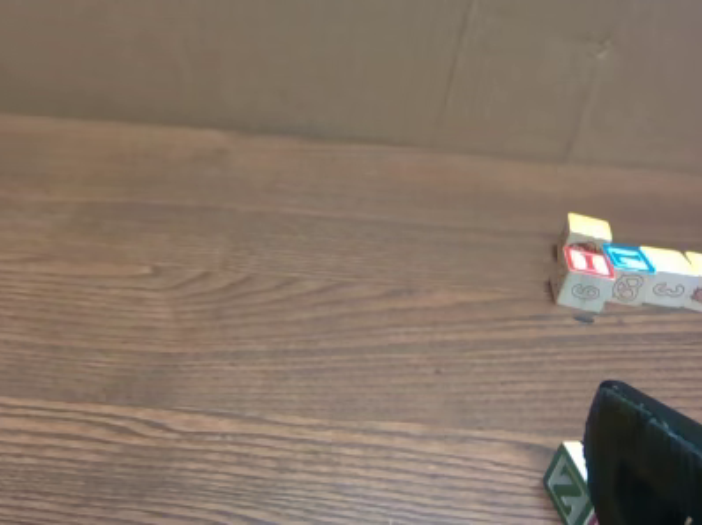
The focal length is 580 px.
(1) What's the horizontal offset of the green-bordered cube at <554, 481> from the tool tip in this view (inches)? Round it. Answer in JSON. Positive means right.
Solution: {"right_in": 5}
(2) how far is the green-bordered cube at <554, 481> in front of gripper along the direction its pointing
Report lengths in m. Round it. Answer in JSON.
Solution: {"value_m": 0.12}
